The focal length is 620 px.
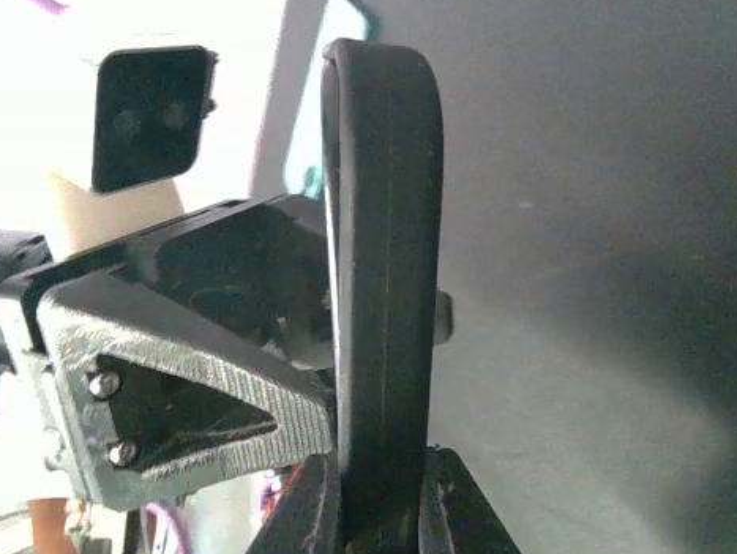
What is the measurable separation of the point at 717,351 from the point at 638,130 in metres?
0.072

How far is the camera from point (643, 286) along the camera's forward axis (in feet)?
0.620

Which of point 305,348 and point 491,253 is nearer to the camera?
point 305,348

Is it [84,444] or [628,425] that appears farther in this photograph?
[628,425]

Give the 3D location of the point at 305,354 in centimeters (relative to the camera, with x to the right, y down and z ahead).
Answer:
(-2.3, 2.8, 22.8)

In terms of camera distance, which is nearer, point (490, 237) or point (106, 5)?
point (490, 237)

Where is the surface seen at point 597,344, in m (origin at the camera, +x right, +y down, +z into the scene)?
(0.075, 0.022, 0.204)

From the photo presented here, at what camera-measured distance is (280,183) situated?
532 mm

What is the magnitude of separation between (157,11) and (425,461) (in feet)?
1.980

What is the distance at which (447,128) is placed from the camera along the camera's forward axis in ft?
0.970

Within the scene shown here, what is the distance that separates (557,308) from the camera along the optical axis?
22.2 centimetres

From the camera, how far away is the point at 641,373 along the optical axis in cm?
18.8

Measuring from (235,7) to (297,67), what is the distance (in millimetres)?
145

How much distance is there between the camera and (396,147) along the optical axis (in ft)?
0.224

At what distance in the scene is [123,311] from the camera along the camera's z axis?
0.150m

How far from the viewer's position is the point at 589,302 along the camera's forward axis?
0.209 meters

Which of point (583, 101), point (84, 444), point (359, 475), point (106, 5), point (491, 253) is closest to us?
point (359, 475)

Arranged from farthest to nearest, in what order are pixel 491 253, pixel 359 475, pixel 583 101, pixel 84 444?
1. pixel 491 253
2. pixel 583 101
3. pixel 84 444
4. pixel 359 475

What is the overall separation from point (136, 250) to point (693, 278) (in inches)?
6.38

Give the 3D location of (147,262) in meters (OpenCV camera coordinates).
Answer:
(-0.066, -0.004, 0.183)

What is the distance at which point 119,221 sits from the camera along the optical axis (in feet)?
0.678

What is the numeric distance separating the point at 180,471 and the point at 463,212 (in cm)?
17.0
